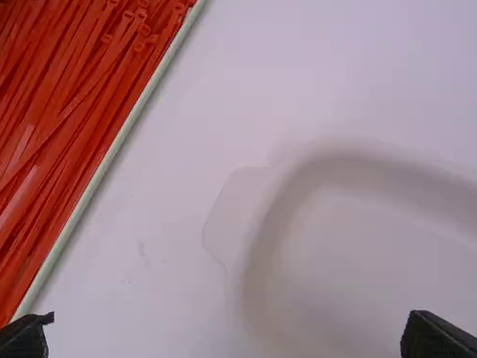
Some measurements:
Input: Measured horizontally, which side edge of the photo is a longer distance from the pale shallow dish near (x=336, y=240): right or left?
[A] left
[B] right
Output: [A]
Input: Which way should the gripper drift, left or right, to steer clear of the pale shallow dish near (x=336, y=240)?
[A] right
[B] left
Output: [B]
